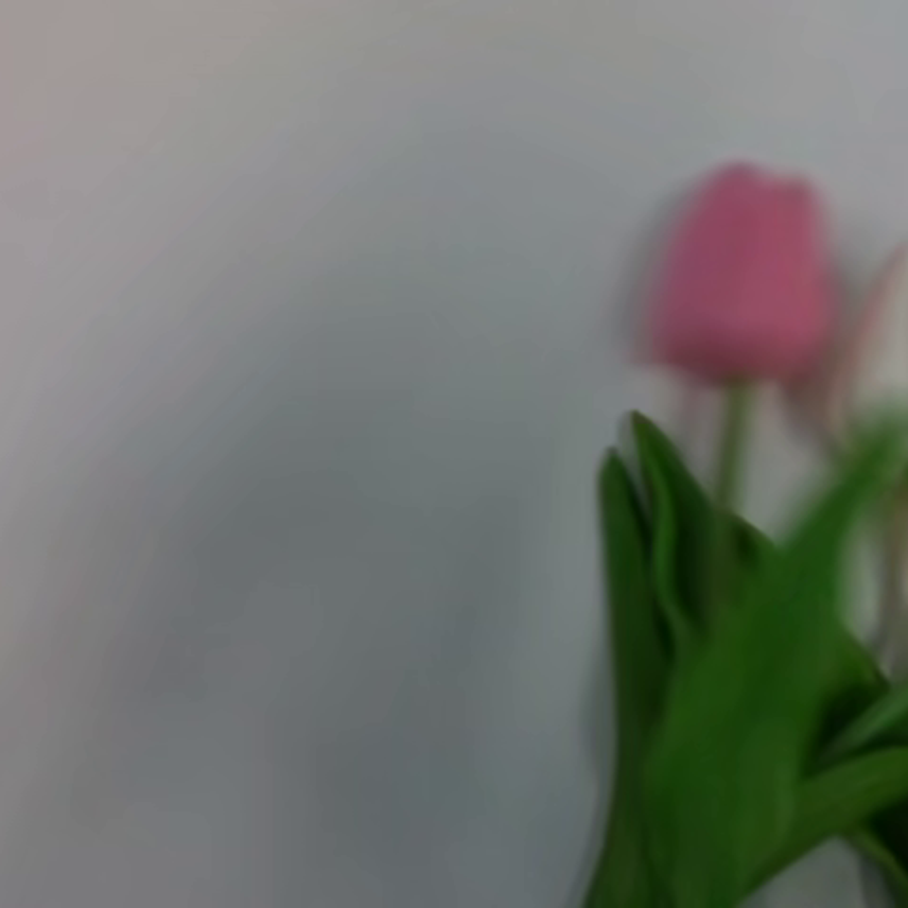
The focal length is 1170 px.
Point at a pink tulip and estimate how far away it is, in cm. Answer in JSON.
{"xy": [748, 279], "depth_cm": 25.3}
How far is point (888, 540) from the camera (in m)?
0.246
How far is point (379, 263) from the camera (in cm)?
27.7
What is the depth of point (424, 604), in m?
0.257
